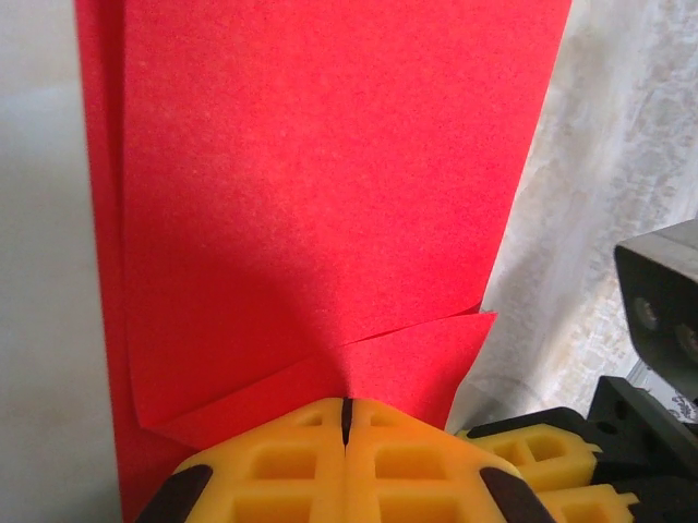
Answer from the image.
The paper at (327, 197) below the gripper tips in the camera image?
No.
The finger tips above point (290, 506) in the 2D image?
Yes.
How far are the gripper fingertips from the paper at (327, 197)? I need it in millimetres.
50 millimetres from the fingertips.
